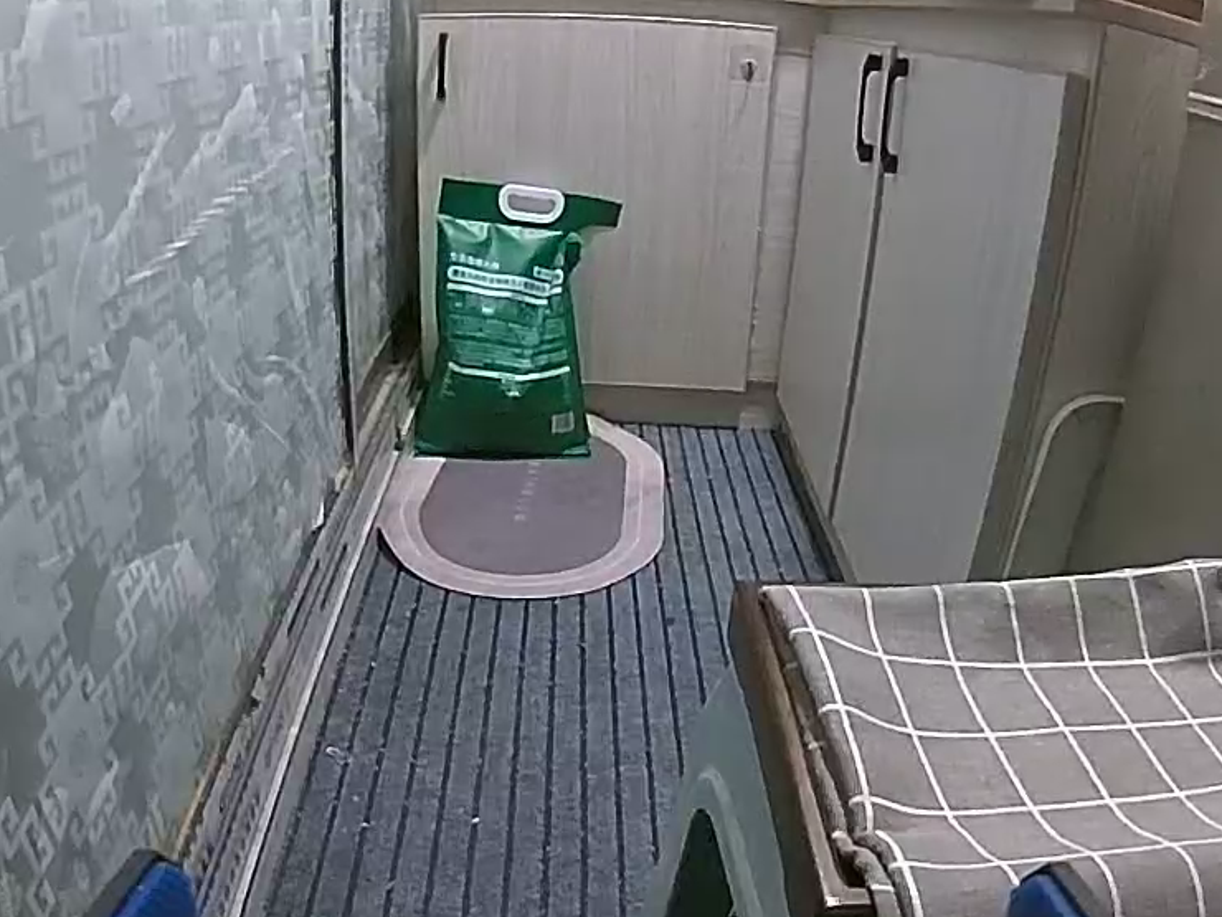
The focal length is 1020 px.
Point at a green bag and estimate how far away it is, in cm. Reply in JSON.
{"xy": [504, 390], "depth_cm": 148.6}
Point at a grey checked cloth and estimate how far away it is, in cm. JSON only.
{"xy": [1193, 741], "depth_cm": 34.8}
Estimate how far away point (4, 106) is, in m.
0.377
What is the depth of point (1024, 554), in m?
0.773
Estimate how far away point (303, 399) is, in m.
0.984
